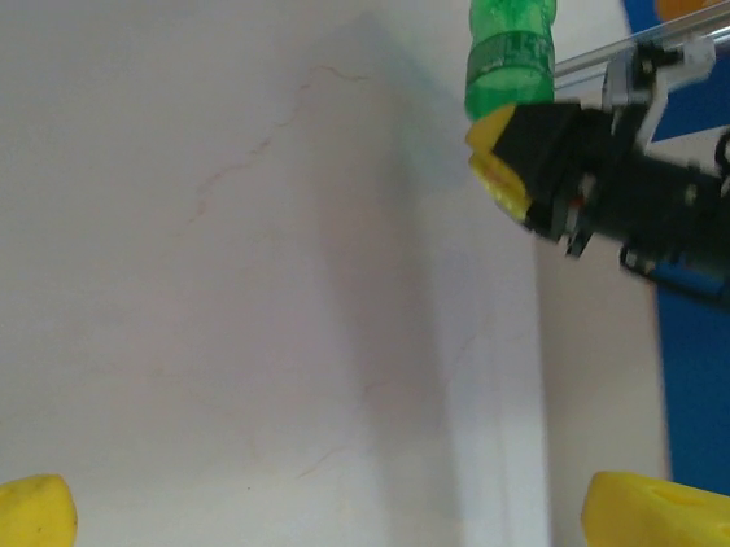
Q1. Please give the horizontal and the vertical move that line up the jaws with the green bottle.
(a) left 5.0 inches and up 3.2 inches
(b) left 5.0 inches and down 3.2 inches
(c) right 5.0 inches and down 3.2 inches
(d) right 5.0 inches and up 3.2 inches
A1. d

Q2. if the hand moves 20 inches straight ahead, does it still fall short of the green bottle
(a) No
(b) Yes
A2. a

